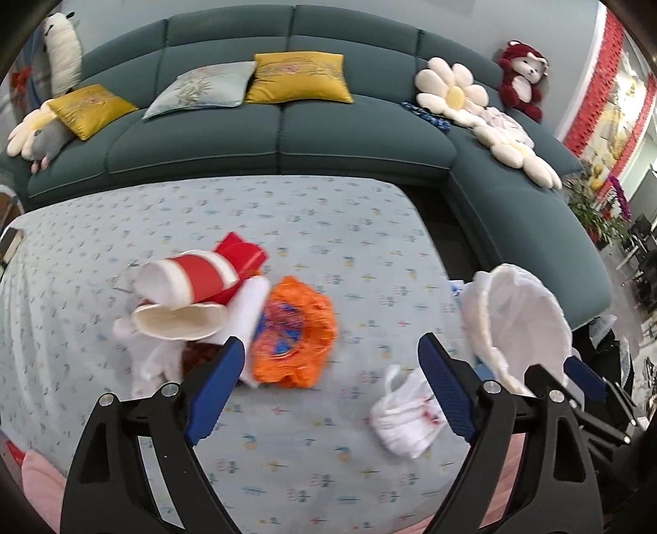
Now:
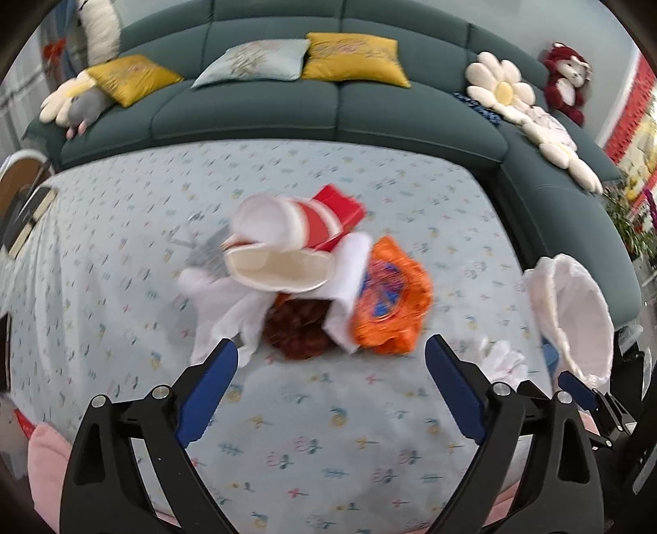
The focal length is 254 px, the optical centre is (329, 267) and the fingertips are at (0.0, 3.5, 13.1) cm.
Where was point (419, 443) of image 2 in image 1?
[330, 468]
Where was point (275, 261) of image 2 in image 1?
[182, 312]
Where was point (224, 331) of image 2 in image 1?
[150, 370]
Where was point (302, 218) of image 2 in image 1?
[186, 278]
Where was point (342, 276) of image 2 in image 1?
[235, 323]
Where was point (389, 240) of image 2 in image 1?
[292, 278]
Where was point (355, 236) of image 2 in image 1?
[253, 281]
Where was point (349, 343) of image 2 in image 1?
[250, 380]
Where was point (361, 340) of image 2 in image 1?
[259, 377]
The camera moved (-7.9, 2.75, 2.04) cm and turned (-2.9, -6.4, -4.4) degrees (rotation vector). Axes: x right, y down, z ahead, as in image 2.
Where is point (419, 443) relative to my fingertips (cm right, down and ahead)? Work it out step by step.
In image 1: (330, 468)
Lens distortion: too large to triangulate
Depth by eye ≈ 19.1 cm
Right of the camera ≈ 8.7 cm
Down from the camera ≈ 17.1 cm
From the fingertips = (right, down, depth) - fingertips = (8.7, 17.1, 19.1) - (0.0, 3.5, 13.1) = (8.7, 13.6, 6.0) cm
Would closing now pinch that exact spot? no
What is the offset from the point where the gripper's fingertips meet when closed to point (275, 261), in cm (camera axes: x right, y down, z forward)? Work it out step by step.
In image 1: (182, 312)
Lens distortion: too large to triangulate
Depth by eye ≈ 18.2 cm
Right of the camera = (x - centre x) × depth / focal length = (275 - 329) × 18.2 / 254 = -3.9 cm
Down from the camera = (y - centre y) × depth / focal length = (261 - 267) × 18.2 / 254 = -0.4 cm
From the fingertips = (right, down, depth) - fingertips = (-3.9, -0.4, 18.2) - (0.0, 3.5, 13.1) = (-3.9, -3.9, 5.1) cm
Would closing now pinch that exact spot? no
